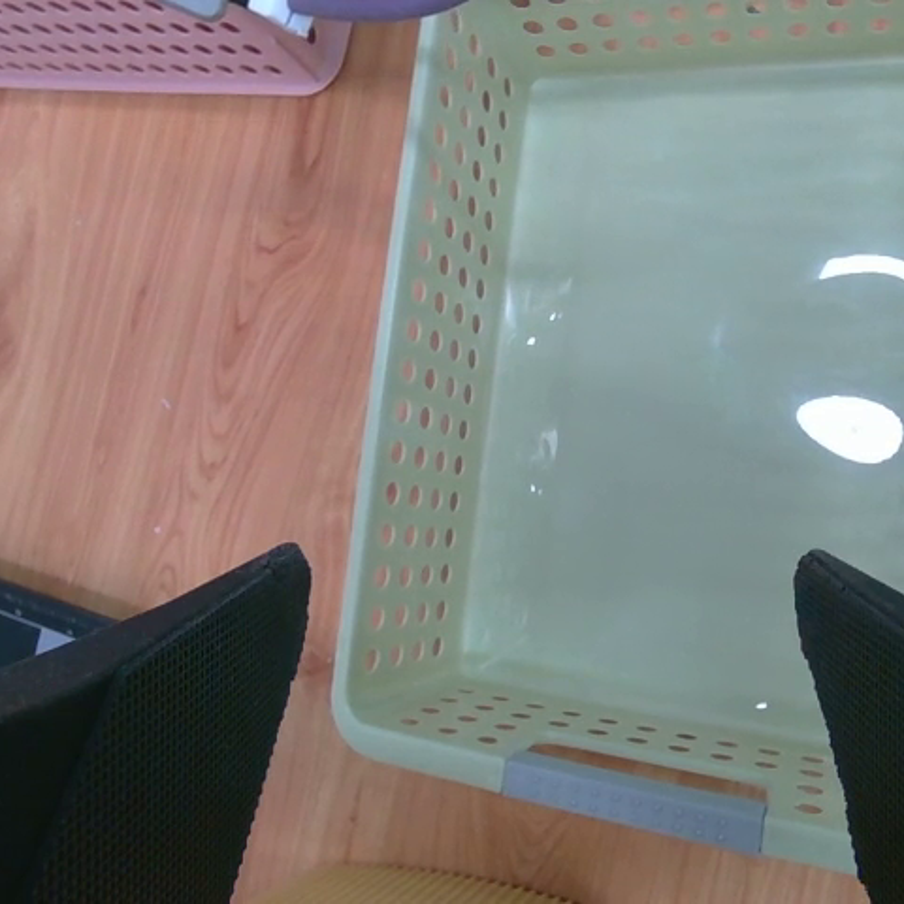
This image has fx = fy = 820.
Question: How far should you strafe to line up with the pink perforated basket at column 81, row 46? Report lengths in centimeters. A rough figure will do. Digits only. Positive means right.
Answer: -24

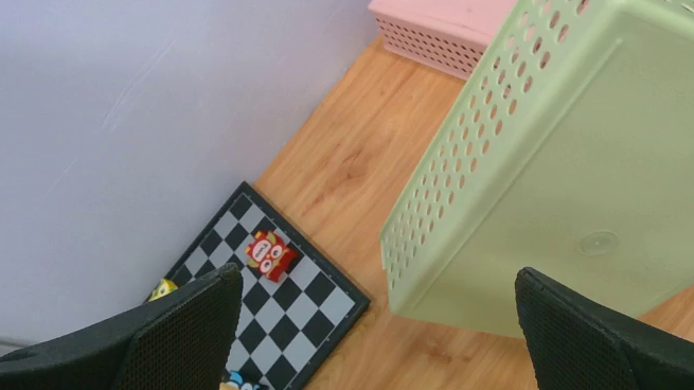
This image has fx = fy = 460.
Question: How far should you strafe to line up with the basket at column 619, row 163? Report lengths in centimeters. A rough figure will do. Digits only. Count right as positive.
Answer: +12

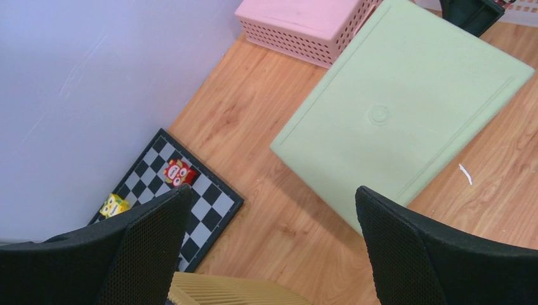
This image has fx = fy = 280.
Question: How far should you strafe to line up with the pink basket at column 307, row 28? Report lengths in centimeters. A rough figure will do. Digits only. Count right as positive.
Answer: +6

